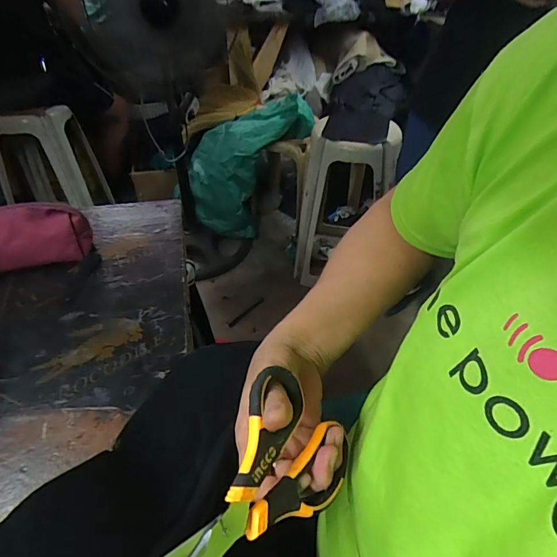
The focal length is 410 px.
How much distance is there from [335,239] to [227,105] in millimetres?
704

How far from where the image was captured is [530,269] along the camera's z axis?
0.645 feet

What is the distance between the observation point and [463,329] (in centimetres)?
22.7

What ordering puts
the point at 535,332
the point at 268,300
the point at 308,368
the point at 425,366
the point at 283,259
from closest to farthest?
1. the point at 535,332
2. the point at 425,366
3. the point at 308,368
4. the point at 268,300
5. the point at 283,259

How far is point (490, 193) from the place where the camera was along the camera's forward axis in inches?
8.98

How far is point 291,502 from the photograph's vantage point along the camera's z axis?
0.262 metres

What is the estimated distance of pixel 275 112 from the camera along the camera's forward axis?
4.629ft

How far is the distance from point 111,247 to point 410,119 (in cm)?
81.4

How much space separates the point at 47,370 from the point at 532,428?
410 millimetres

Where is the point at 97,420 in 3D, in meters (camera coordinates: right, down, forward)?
(-0.153, 0.119, 0.348)

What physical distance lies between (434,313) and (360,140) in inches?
40.51

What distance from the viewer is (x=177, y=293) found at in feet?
1.615

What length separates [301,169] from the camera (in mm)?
1585

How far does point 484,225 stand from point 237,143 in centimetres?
130.9

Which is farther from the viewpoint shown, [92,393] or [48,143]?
[48,143]

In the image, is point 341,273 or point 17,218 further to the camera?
point 17,218

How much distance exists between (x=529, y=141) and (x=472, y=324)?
0.096 m

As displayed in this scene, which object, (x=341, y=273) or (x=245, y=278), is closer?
(x=341, y=273)

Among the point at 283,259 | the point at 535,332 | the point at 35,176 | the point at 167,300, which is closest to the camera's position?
the point at 535,332

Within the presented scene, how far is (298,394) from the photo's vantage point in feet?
0.968

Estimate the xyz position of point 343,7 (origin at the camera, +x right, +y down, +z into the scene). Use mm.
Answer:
(223, -927, 1414)

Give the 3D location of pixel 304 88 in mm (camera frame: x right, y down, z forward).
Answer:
(107, -774, 1684)

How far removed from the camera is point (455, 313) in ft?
0.772
